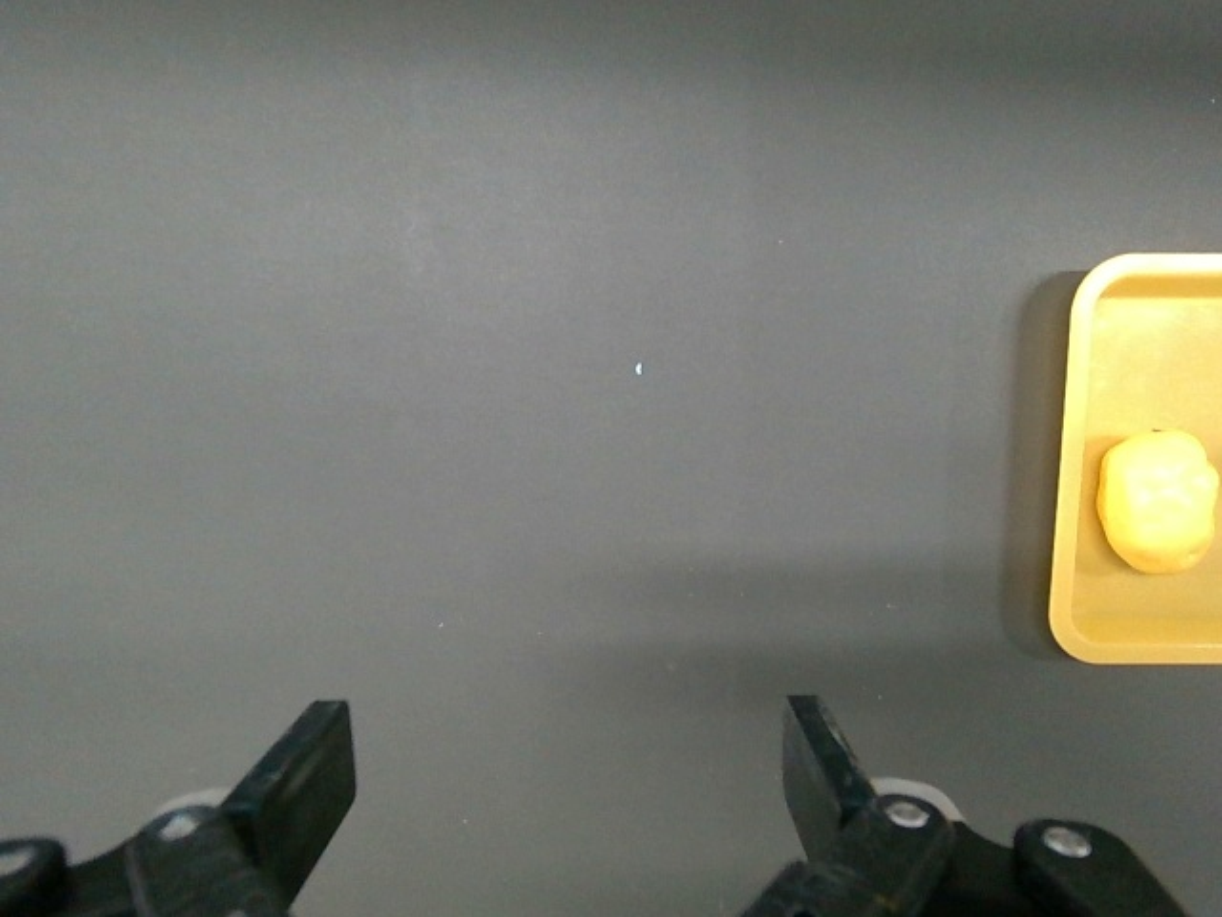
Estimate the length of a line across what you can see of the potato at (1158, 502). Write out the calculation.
Physical size ≈ 9.0 cm
Edge pixels: (1158, 430), (1158, 574)
Size in pixels = 574 - 430 = 144 px
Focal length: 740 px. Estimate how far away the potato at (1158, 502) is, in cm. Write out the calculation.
Distance from the camera = focal length × physical size / size in pixels = 740 × 9.0 / 144 = 46.2 cm
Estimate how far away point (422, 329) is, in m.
0.482
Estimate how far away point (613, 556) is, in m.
0.499
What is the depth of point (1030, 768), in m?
0.517
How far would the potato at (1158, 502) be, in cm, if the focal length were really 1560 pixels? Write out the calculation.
Distance from the camera = focal length × physical size / size in pixels = 1560 × 9.0 / 144 = 97.5 cm
